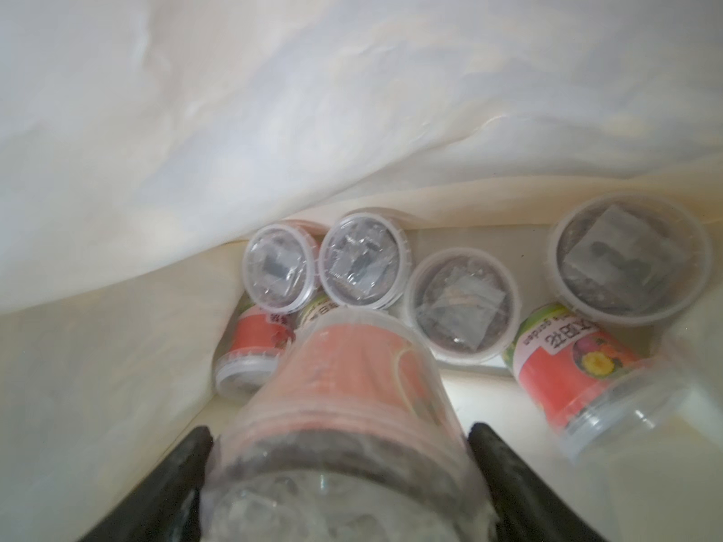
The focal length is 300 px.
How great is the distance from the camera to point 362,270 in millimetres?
214

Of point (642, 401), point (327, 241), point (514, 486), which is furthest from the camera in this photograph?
point (327, 241)

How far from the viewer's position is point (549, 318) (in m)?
0.18

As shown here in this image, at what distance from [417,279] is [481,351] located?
2.15 inches

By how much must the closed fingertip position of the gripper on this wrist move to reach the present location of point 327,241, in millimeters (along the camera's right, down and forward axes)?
(-19, -70, 124)

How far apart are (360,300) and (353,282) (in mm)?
14

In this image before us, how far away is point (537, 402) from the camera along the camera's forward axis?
180mm

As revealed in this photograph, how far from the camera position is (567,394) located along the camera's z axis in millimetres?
162

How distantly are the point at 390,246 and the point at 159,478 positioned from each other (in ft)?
0.55

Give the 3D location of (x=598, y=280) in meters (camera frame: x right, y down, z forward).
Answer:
(0.123, 0.005, 0.168)

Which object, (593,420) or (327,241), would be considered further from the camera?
(327,241)

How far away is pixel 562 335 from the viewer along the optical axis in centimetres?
17.1

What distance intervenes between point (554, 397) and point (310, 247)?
0.557 feet

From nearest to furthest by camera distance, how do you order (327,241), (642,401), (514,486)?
(514,486), (642,401), (327,241)

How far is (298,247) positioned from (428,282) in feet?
0.33

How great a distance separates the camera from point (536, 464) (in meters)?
0.20

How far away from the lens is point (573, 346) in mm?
166

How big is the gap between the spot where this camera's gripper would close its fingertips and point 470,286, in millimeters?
127

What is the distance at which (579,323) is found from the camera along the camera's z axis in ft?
0.57

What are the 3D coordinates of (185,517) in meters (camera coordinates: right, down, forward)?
(-0.045, 0.059, 0.074)

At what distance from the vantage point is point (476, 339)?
0.621 ft

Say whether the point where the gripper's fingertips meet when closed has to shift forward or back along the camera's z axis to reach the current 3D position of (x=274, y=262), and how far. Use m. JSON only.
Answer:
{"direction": "forward", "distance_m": 0.139}

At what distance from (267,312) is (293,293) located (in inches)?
1.06

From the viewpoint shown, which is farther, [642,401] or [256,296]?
[256,296]

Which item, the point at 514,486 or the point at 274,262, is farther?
the point at 274,262

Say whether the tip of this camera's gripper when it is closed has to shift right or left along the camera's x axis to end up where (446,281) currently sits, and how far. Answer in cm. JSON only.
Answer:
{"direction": "right", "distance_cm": 5.9}

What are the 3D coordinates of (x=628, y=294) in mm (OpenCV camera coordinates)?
(134, 11, 163)
